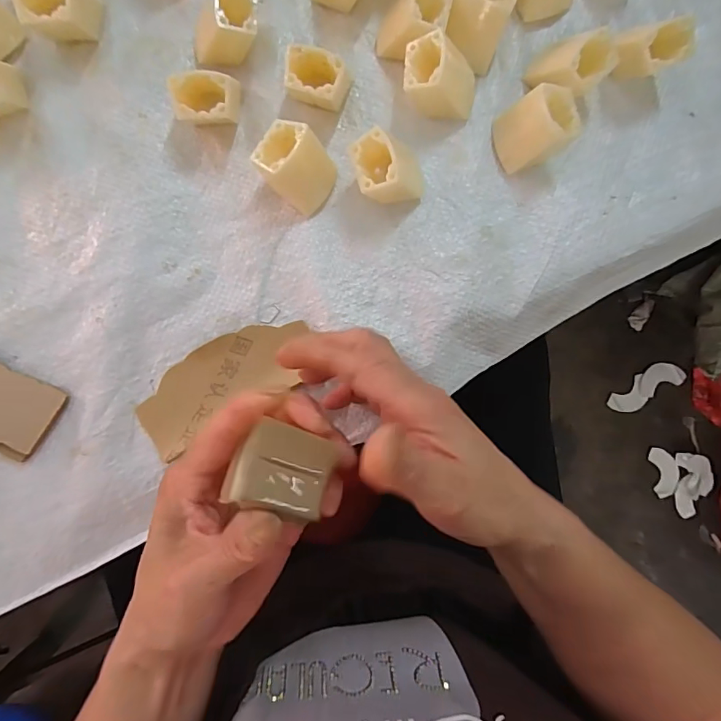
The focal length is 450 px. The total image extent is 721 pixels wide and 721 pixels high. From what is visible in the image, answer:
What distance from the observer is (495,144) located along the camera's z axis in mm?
297

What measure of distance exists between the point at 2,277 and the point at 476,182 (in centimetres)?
30.4

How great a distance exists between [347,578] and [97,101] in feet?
1.243

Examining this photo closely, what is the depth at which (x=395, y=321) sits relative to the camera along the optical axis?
287mm

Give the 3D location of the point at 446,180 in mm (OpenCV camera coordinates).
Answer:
(56, -118, 295)

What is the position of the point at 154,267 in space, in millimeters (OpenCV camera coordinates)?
(-127, -57, 279)

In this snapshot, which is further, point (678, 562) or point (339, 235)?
point (678, 562)

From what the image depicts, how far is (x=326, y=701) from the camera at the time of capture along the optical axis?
0.223 metres

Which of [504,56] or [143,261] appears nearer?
[143,261]

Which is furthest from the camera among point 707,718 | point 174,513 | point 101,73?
point 101,73

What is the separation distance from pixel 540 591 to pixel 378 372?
5.57 inches

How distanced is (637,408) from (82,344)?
3.579 ft

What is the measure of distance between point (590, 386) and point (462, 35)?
2.923 ft

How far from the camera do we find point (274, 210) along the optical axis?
0.290 meters

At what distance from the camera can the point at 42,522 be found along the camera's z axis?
264 millimetres

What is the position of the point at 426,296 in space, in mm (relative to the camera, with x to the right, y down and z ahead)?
(42, -40, 288)

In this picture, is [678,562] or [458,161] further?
[678,562]

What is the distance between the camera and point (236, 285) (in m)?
0.286

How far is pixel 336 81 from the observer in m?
0.269

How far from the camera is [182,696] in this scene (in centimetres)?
22.0

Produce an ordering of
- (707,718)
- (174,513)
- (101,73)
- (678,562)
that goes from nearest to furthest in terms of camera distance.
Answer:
(174,513) → (707,718) → (101,73) → (678,562)

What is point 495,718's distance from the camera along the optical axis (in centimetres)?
20.9

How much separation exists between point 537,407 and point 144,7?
19.33 inches
